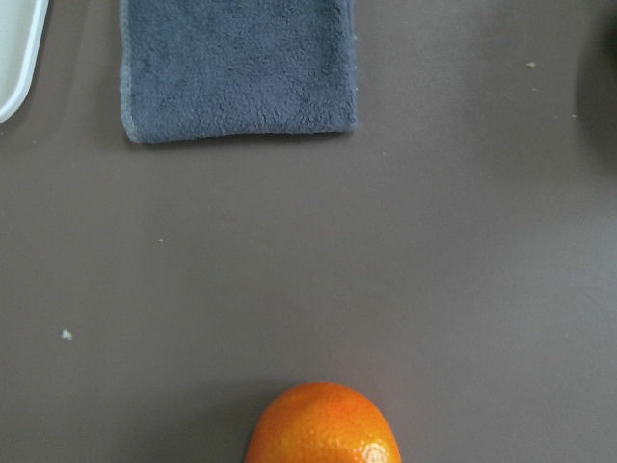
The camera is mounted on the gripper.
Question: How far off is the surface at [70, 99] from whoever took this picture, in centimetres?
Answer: 24.6 cm

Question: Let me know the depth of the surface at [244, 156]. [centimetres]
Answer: 24.2 cm

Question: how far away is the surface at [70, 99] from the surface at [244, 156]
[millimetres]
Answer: 102 mm

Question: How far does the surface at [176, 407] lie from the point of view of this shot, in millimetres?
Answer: 233 mm

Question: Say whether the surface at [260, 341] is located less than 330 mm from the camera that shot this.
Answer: yes

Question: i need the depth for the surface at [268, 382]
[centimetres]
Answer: 23.2 cm

